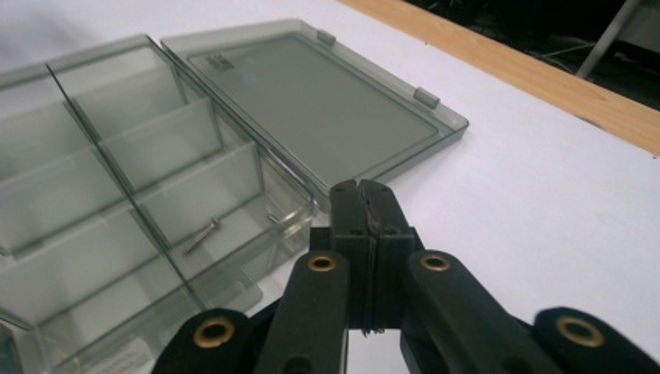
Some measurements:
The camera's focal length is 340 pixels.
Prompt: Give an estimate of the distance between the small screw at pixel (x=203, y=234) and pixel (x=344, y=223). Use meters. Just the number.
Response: 0.125

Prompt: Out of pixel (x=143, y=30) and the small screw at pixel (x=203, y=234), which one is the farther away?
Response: pixel (x=143, y=30)

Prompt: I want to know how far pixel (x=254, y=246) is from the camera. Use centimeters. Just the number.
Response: 14.0

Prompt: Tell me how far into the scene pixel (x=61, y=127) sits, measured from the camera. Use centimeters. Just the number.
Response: 19.7

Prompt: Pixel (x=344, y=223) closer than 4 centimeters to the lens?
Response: No

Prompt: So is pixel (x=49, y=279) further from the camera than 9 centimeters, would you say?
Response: Yes

